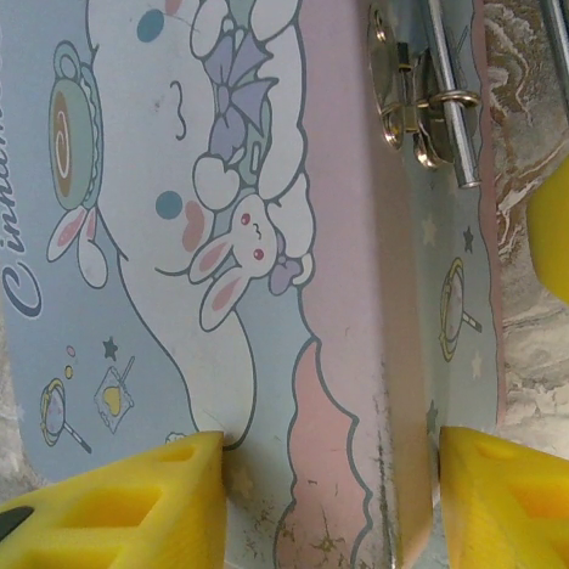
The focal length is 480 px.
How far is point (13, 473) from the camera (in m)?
0.343
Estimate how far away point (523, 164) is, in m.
0.124
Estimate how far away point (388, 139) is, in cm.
7.5
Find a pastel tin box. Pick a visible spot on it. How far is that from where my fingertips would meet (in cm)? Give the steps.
Where the fingertips would meet: at (333, 457), depth ≈ 9.3 cm
Pastel tin box: at (225, 258), depth ≈ 8.6 cm
Forward = object depth − fingertip depth = 8.6 − 9.3 = -0.7 cm
Right of the fingertips ≈ -2.0 cm
Down from the fingertips ≈ -3.9 cm
Distance = √(forward² + right² + down²) = √((-0.7)² + (-2.0)² + (-3.9)²) = 4.4 cm
